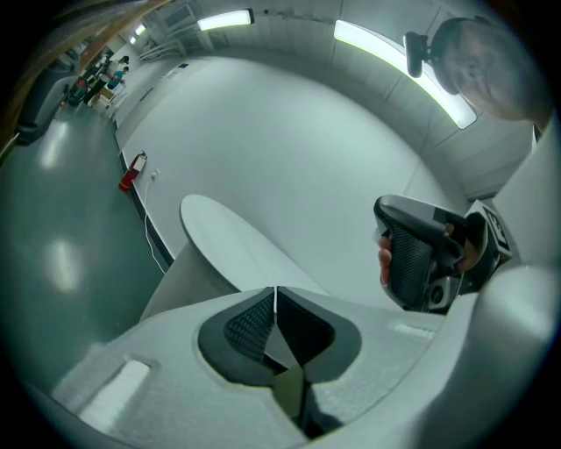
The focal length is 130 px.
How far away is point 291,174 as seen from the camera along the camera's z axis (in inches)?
33.78

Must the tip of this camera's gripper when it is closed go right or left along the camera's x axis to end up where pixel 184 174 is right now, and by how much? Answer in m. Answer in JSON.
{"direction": "left", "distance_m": 0.814}

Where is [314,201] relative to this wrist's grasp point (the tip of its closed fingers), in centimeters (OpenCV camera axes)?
(21.8, -19.5, 71.5)

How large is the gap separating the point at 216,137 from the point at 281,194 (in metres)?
0.780

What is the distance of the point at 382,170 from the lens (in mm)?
792

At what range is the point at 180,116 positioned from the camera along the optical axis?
40.36 inches

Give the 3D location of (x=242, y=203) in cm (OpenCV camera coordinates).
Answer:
(-25.0, -13.2, 87.7)

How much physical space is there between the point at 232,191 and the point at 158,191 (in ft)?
2.611

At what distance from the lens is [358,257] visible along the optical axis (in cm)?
76.6

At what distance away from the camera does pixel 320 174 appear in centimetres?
83.7

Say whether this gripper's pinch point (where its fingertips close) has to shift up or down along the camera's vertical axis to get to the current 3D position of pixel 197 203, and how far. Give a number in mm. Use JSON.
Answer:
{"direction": "up", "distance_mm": 118}

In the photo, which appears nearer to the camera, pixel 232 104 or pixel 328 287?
pixel 328 287

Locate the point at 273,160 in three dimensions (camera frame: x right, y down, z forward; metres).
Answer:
(-0.036, -0.448, 0.882)

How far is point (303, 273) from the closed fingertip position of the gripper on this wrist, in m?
0.716

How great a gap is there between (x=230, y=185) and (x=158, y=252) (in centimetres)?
83.7

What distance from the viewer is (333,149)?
2.766ft

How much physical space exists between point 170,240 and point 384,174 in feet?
5.666

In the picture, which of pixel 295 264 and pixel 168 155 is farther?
pixel 168 155

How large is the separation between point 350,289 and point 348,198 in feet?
1.972

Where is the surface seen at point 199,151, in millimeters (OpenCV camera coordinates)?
(-687, -623, 958)

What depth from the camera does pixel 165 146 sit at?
1.011m

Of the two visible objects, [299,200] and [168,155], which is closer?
[299,200]

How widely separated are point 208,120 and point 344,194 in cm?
136.7

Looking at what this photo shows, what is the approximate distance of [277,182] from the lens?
0.863 metres

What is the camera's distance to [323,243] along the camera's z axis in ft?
2.610
